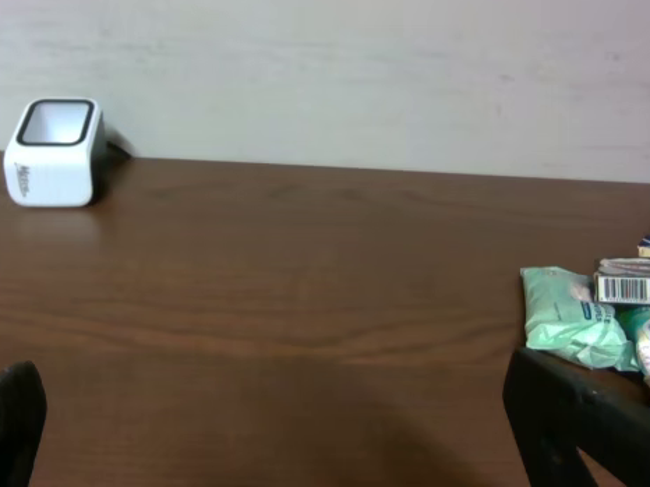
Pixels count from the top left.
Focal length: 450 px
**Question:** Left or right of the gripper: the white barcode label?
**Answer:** right

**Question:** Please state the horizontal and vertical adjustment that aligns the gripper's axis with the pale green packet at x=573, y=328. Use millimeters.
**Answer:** right 218 millimetres; down 123 millimetres

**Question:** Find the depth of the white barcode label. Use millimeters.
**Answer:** 331 millimetres

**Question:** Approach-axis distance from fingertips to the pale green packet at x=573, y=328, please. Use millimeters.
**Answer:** 192 millimetres

